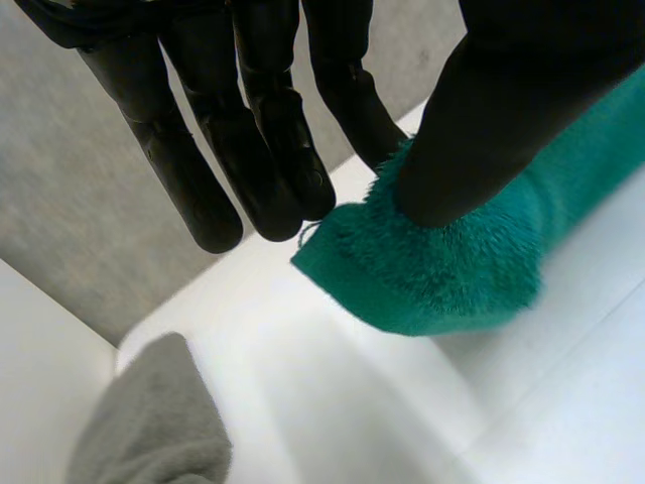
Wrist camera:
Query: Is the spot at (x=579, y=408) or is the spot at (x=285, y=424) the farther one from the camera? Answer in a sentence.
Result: Of the pair the spot at (x=579, y=408) and the spot at (x=285, y=424), the one farther out is the spot at (x=285, y=424).
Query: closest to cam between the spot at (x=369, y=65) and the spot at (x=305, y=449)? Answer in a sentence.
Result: Looking at the spot at (x=369, y=65) and the spot at (x=305, y=449), what sits nearer the lens is the spot at (x=305, y=449).
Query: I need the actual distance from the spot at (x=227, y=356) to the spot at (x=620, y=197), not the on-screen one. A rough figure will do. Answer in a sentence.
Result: In the real scene, the spot at (x=227, y=356) and the spot at (x=620, y=197) are separated by 438 millimeters, point to point.
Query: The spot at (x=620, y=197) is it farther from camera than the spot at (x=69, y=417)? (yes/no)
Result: no
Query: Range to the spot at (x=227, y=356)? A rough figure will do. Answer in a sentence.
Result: In this image, the depth of the spot at (x=227, y=356) is roughly 479 millimeters.
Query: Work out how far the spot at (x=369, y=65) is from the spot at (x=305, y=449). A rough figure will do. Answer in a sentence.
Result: In the real scene, the spot at (x=369, y=65) and the spot at (x=305, y=449) are separated by 643 millimeters, point to point.
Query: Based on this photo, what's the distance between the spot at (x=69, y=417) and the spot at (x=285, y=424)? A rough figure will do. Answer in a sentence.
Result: The spot at (x=69, y=417) and the spot at (x=285, y=424) sit about 287 millimeters from each other.
